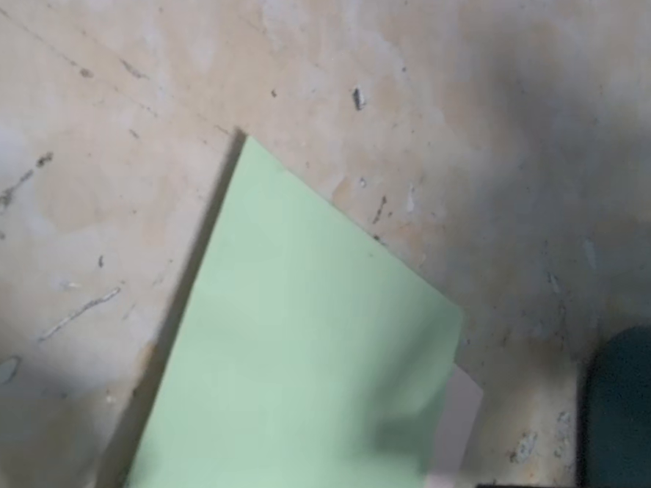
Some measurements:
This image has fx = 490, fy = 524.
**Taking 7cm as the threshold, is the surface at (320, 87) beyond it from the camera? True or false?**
true

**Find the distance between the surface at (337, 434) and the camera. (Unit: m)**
roughly 0.153m

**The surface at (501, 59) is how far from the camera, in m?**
roughly 0.235m

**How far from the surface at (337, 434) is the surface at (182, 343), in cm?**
roughly 6.1cm

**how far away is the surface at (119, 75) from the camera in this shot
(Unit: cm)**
roughly 10.3cm

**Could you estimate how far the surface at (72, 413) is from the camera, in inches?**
roughly 3.6in

